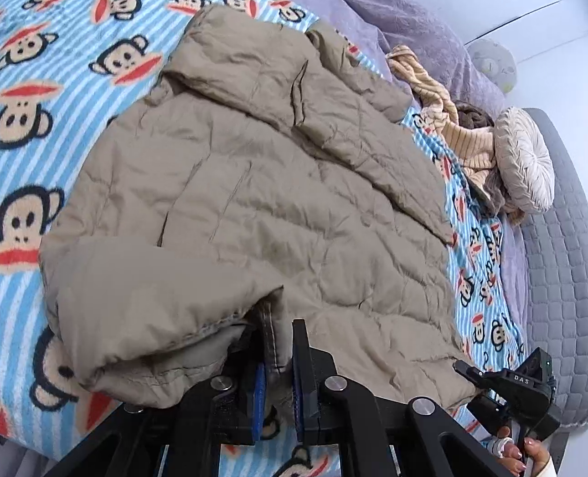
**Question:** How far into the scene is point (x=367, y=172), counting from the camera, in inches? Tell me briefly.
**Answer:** Close to 13.6 inches.

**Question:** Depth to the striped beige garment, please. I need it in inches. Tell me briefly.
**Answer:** Roughly 27.4 inches from the viewpoint.

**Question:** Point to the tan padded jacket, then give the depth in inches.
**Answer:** (x=259, y=200), 8.9 inches

